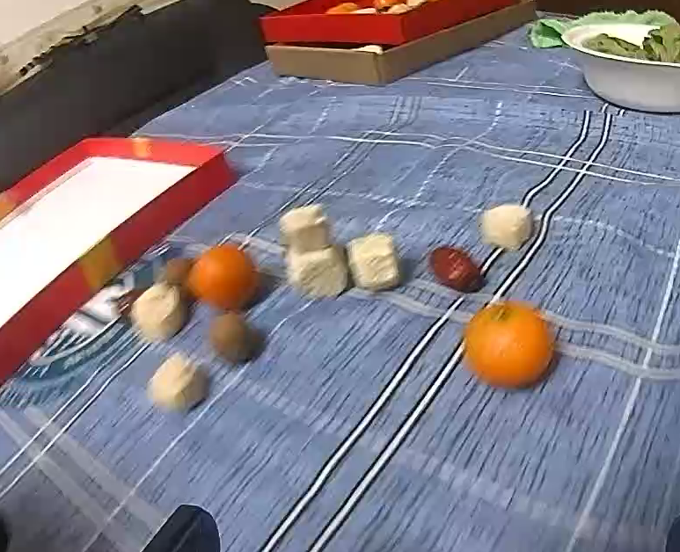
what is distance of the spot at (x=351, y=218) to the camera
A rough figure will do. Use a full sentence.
The distance from the camera to the spot at (x=351, y=218) is 32 cm.
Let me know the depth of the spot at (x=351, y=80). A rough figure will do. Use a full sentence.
The camera depth at the spot at (x=351, y=80) is 56 cm.
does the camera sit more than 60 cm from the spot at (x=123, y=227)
No
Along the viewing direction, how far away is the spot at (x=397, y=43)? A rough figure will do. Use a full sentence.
From where the picture was taken, the spot at (x=397, y=43) is about 53 cm away.
